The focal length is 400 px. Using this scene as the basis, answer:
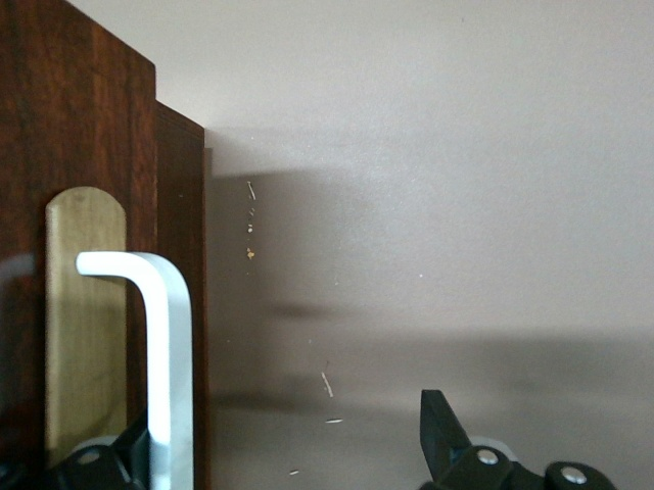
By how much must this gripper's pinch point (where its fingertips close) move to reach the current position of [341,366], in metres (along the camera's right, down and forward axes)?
(0.018, 0.016, 0.101)

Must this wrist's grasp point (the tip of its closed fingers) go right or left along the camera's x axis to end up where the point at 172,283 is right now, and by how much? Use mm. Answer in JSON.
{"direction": "left", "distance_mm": 38}

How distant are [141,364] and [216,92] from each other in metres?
0.210

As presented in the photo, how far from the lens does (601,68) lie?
226 mm

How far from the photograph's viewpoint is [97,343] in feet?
0.438

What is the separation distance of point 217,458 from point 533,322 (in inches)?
9.32

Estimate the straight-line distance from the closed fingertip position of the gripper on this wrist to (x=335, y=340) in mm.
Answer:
103

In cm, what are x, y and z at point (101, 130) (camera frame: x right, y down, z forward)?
(-8.6, -4.5, 14.8)

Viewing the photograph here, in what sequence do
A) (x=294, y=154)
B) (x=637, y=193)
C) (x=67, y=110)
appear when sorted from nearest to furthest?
(x=67, y=110), (x=637, y=193), (x=294, y=154)

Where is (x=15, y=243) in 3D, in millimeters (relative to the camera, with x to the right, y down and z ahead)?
(-93, -2, 117)

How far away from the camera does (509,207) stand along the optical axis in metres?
0.238

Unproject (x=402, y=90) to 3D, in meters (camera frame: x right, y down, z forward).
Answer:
(0.046, -0.103, 0.255)

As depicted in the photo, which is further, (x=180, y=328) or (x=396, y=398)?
(x=396, y=398)

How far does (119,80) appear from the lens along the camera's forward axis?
0.515 feet

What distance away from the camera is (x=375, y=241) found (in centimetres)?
26.0

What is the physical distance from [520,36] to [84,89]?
23.6 centimetres

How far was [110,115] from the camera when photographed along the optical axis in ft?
0.498

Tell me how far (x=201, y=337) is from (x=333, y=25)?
23.4cm

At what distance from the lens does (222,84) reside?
0.287 meters

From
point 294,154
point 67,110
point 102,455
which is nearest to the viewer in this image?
point 102,455

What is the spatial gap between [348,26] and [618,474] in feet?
1.044

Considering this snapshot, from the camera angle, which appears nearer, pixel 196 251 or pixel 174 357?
pixel 174 357

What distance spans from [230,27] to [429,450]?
0.295 meters

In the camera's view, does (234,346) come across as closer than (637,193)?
No

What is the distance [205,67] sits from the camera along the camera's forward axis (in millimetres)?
290

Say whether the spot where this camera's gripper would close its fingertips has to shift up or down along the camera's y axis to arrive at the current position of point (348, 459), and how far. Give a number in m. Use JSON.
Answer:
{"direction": "down", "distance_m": 0.078}

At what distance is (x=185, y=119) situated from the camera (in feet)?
0.883
